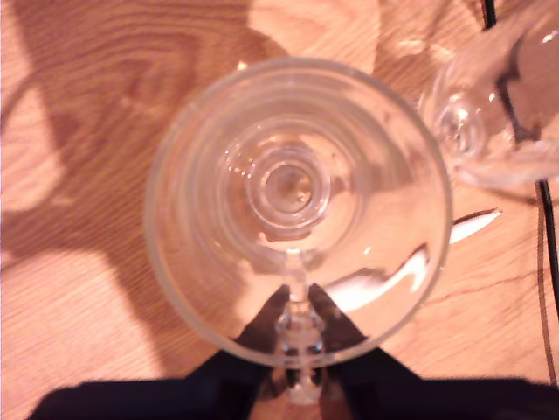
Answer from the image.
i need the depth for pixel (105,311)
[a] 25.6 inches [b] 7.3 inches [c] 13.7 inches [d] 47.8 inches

b

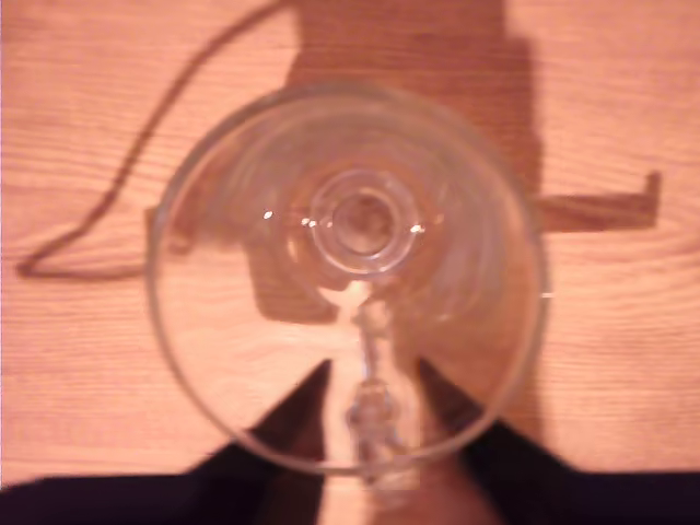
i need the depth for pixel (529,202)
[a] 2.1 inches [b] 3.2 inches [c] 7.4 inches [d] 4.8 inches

c

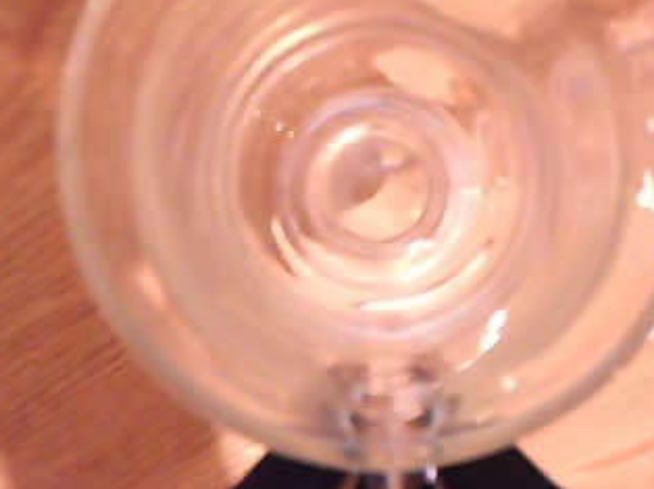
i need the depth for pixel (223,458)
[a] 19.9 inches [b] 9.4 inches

b

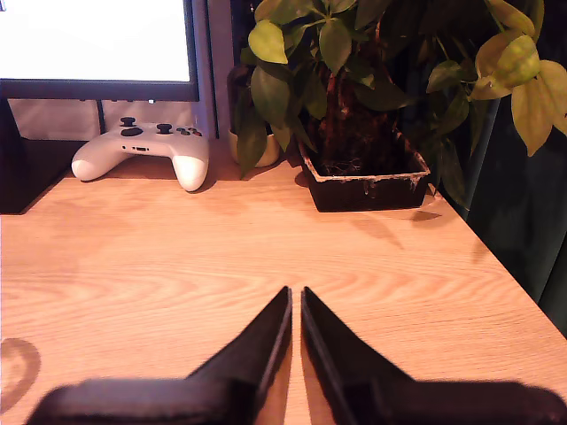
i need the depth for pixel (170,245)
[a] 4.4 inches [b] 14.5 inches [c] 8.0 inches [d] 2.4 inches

b

